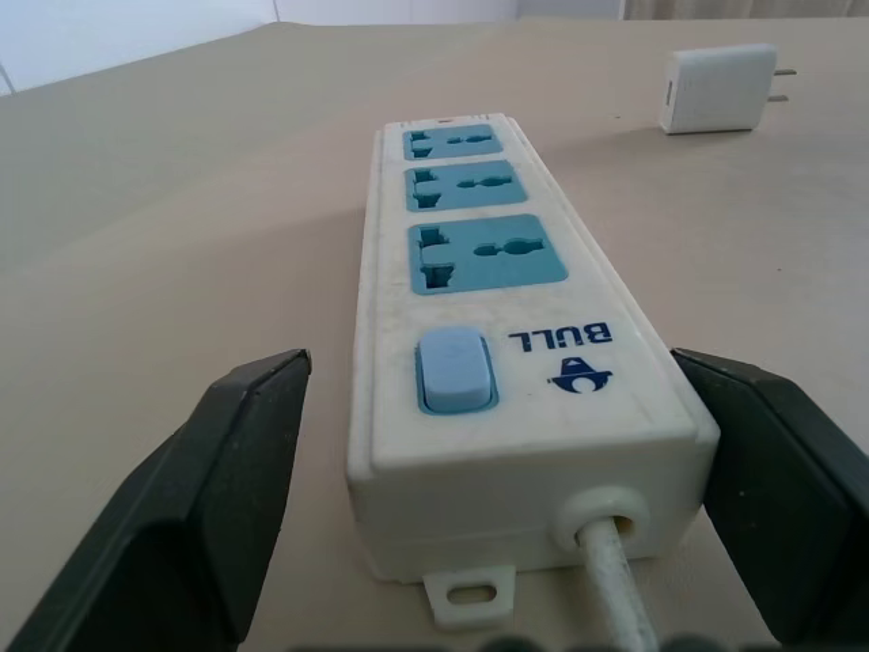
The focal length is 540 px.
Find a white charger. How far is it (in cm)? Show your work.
Position in the image: (716, 87)
Edge pixels: (725, 47), (729, 129)
Size in the image = sqrt((729 - 725)^2 + (129 - 47)^2) = 82 px
True size: about 4.0 cm
Distance = focal length * true size / size in the image = 540 * 4.0 / 82 = 26.3 cm
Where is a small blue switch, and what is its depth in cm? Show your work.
Position in the image: (456, 383)
Edge pixels: (419, 374), (489, 365)
Size in the image = sqrt((489 - 419)^2 + (374 - 365)^2) = 71 px
True size: about 1.1 cm
Distance = focal length * true size / size in the image = 540 * 1.1 / 71 = 8.4 cm
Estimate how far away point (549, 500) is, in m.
0.080
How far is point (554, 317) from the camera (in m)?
0.098
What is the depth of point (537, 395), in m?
0.082
